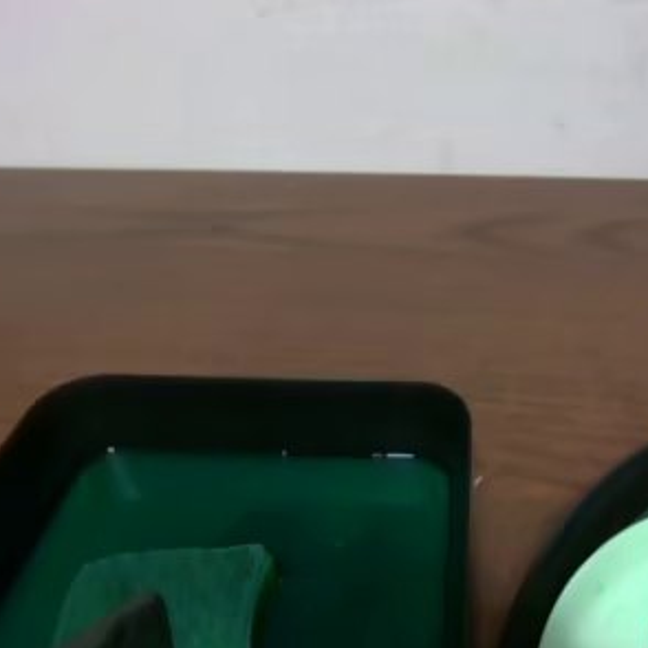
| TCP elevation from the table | 15.2 centimeters. |
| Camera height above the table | 23.8 centimeters. |
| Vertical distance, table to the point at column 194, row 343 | 0.0 centimeters. |
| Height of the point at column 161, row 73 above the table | 8.2 centimeters. |
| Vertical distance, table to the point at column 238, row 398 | 3.2 centimeters. |
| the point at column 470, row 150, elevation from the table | 2.2 centimeters. |
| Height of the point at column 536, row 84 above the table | 7.3 centimeters. |
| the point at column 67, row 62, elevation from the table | 9.1 centimeters. |
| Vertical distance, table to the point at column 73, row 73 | 8.3 centimeters. |
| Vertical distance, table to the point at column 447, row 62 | 9.0 centimeters. |
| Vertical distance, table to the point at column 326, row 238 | 0.0 centimeters. |
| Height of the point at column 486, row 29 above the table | 11.2 centimeters. |
